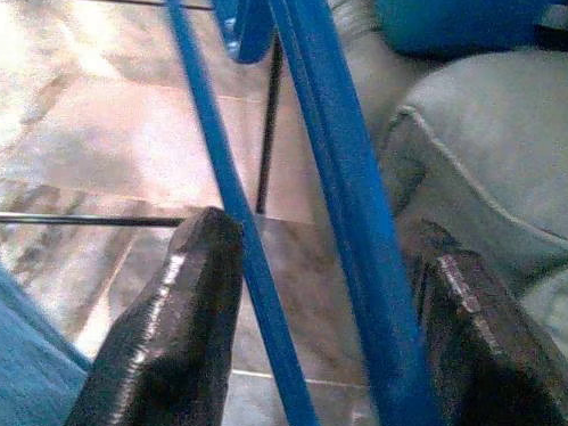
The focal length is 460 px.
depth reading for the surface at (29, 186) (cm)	87
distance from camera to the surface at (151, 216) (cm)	87
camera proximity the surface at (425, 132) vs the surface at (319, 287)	surface at (425, 132)
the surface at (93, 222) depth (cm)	84
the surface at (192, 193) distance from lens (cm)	91
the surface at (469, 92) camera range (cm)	37
